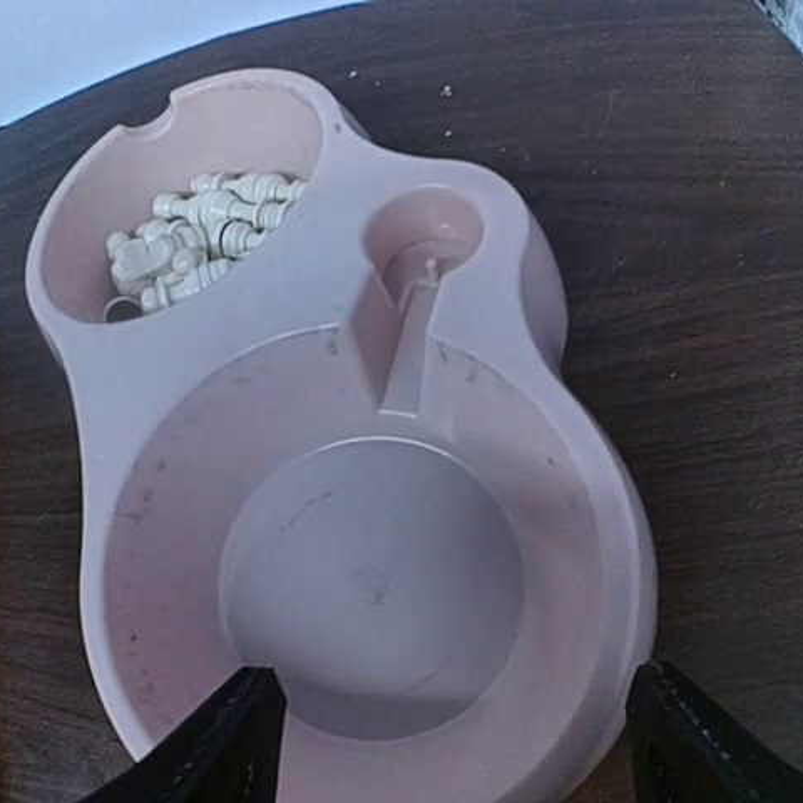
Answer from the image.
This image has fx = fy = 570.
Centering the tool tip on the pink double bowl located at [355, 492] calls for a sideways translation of 1.1 inches left.
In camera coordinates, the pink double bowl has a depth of 6.5 inches.
